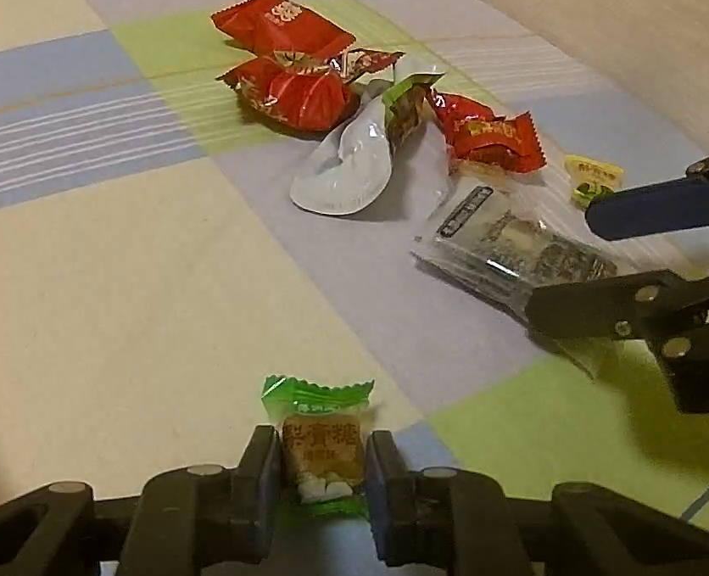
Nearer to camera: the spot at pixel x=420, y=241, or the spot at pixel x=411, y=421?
the spot at pixel x=411, y=421
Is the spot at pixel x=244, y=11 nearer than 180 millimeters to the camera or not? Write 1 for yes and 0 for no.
0
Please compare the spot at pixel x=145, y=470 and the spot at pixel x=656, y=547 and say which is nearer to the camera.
the spot at pixel x=656, y=547
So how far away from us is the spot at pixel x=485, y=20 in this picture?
433 millimeters
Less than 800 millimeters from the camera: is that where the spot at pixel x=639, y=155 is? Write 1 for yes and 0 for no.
1
